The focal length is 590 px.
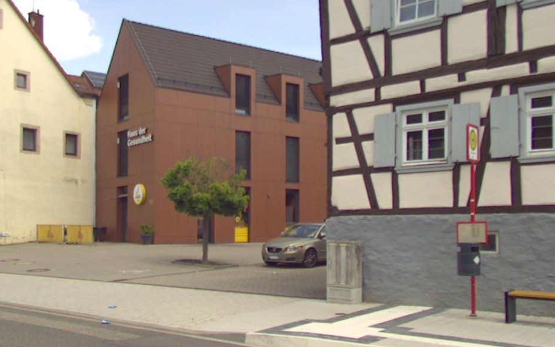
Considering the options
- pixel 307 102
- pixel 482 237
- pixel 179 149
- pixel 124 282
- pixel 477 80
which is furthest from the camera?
pixel 307 102

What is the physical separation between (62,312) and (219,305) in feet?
10.7

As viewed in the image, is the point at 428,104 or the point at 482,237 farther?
the point at 428,104

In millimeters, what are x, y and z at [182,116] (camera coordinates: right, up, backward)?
(-4735, 2757, -29239)

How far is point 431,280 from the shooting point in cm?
1097

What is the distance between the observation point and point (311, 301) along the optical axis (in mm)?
12737

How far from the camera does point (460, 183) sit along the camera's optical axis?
10.8 m

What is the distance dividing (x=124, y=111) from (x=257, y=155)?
24.7 feet

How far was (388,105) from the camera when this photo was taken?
11658mm

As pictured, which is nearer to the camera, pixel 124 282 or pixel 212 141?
pixel 124 282

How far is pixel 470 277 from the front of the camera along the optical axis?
967 cm

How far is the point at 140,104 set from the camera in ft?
96.6

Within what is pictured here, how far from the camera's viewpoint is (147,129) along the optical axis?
94.3ft

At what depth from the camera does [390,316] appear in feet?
34.5

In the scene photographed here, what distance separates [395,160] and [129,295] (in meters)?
6.92

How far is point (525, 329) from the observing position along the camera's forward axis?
922 cm

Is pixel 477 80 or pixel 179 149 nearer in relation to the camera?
pixel 477 80

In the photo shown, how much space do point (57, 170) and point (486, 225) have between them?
26060 millimetres

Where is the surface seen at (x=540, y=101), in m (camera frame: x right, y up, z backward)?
(4.19, 1.11, -10.44)

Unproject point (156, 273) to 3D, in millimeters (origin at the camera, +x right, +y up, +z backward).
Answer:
(-3964, -3184, -18957)

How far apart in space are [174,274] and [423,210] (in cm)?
994

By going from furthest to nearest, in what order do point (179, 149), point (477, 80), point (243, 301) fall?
point (179, 149) → point (243, 301) → point (477, 80)

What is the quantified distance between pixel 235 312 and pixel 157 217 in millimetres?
17292
